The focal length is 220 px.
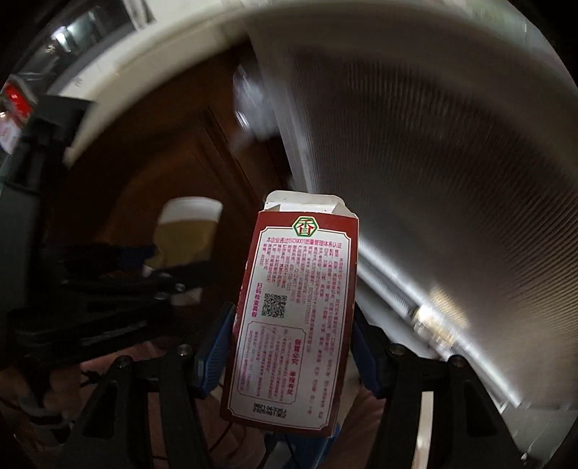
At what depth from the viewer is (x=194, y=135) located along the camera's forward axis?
0.711ft

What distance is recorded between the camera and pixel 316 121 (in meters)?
0.180

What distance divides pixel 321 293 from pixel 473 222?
125 millimetres

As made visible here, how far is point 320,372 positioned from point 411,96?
152 millimetres

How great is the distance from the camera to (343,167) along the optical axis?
208mm

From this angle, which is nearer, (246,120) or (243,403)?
(243,403)

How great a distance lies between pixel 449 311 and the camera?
8.44 inches

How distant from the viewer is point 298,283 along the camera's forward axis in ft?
0.338

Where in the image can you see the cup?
(190, 230)

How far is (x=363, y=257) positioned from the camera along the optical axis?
0.310 metres

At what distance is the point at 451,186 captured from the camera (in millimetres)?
117

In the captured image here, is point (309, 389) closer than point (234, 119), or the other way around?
point (309, 389)

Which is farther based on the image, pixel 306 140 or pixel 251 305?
pixel 306 140

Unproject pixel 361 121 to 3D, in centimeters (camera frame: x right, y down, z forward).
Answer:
(5.4, -9.4, 14.2)

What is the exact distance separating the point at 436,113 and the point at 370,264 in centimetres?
24.1

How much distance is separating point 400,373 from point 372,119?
15.3 centimetres

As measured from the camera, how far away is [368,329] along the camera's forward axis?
0.090 m

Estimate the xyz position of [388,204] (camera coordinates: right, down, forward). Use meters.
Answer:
(0.095, -0.041, 0.195)
